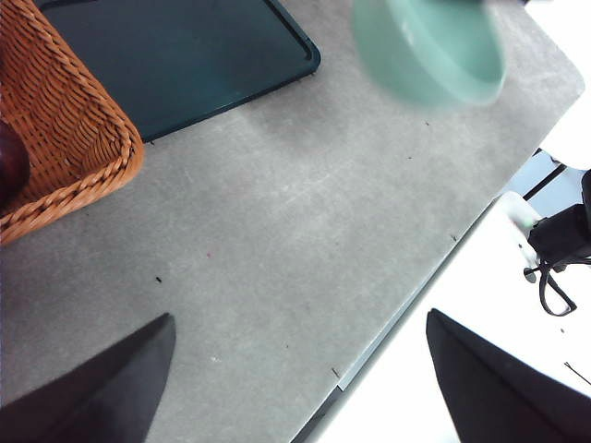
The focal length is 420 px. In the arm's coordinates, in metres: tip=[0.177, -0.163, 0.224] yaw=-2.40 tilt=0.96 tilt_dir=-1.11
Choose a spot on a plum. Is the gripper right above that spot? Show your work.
Plum: at (10, 161)
Where the gripper would land: (193, 413)
Error right in the picture ~ -0.135 m
Error up in the picture ~ 0.124 m
Picture right, in the arm's axes = (cos(yaw), sin(yaw)) = (cos(-2.40), sin(-2.40)) = (-0.737, -0.675)
Picture up, in the arm's axes = (-sin(yaw), cos(yaw)) = (0.675, -0.737)
Move = error right * picture right + error up * picture up = -0.135 * (-0.737, -0.675) + 0.124 * (0.675, -0.737) = (0.183, 0.000) m
Goal = tip + move = (0.177, -0.163) + (0.183, 0.000) = (0.360, -0.163) m
Distance to move = sqrt(0.183**2 + 0.000**2) = 0.183 m
Lined up (within 0.02 m)? 0.183 >= 0.02, so no
